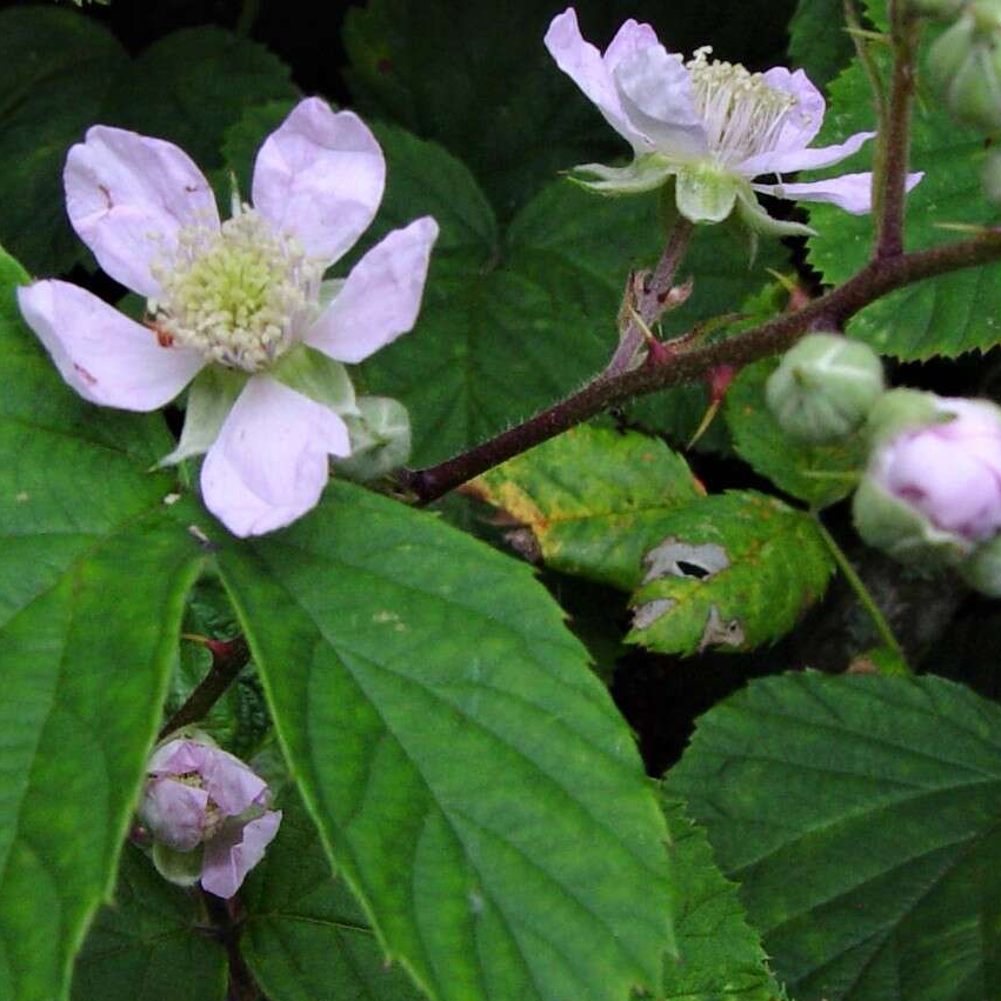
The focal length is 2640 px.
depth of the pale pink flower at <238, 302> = 20.3 centimeters
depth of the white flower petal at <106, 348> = 19.7 centimeters
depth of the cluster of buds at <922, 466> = 17.2 centimeters
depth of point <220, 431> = 20.0 centimeters
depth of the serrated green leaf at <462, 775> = 18.0 centimeters
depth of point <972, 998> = 24.8 centimeters
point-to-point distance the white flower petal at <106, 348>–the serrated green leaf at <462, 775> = 4.4 centimeters
